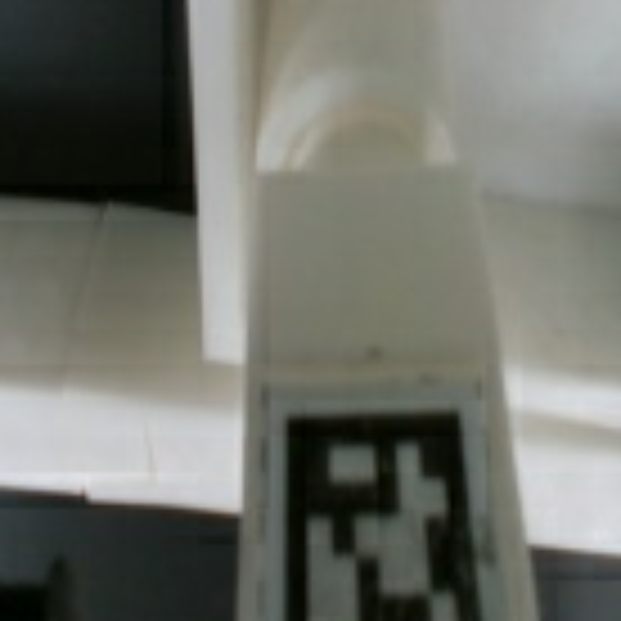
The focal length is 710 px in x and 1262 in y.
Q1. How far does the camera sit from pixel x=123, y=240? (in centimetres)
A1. It's roughly 15.9 cm from the lens.

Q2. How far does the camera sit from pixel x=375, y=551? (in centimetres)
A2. It's roughly 8.1 cm from the lens.

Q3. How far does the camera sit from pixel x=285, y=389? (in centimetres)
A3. It's roughly 8.9 cm from the lens.

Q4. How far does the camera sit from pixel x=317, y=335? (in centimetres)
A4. It's roughly 9.2 cm from the lens.

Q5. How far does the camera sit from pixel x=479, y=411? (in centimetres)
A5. It's roughly 8.8 cm from the lens.

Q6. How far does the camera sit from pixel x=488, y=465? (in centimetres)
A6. It's roughly 8.5 cm from the lens.

